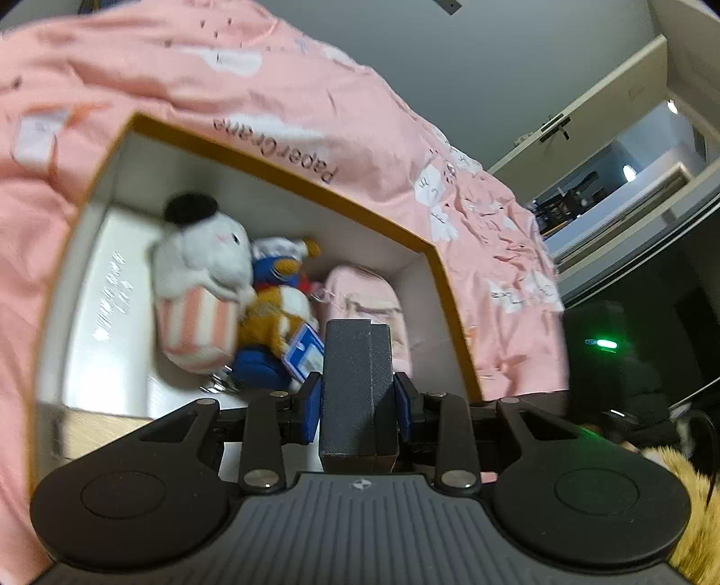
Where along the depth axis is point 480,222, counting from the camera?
About 0.800 metres.
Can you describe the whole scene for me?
An open box with pale insides and a tan rim sits on patterned bedding, with a few plush toys and a small pouch inside it. A black gripper reaches in from the bottom of the view, holding its dark fingertips together over the box. In the background there is a plain wall and an open door.
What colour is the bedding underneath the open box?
The bedding is pink with some white patches.
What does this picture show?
It shows a black robotic gripper over an open box of small soft toys on a bed.
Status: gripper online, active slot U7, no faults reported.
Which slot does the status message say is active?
Slot U7
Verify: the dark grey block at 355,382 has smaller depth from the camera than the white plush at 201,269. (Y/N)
Y.
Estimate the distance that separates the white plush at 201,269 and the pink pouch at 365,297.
About 0.153 metres.
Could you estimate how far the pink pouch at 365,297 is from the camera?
About 0.306 metres.
